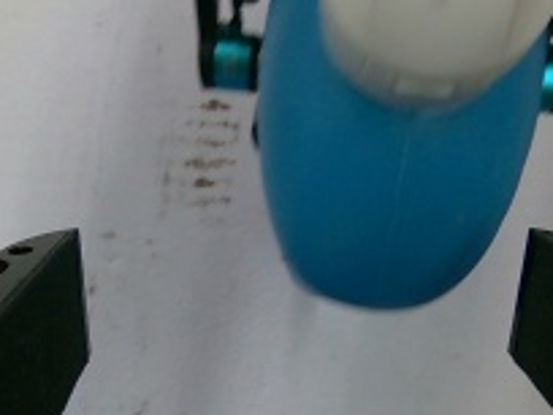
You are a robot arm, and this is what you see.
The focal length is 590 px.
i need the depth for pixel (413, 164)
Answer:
104 mm
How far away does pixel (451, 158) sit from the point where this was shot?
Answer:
104 mm
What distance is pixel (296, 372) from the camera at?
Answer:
319 mm
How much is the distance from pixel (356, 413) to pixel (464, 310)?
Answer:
83 mm
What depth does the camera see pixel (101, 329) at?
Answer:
320 mm
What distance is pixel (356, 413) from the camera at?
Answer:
316 mm
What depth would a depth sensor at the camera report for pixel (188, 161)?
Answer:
338 mm
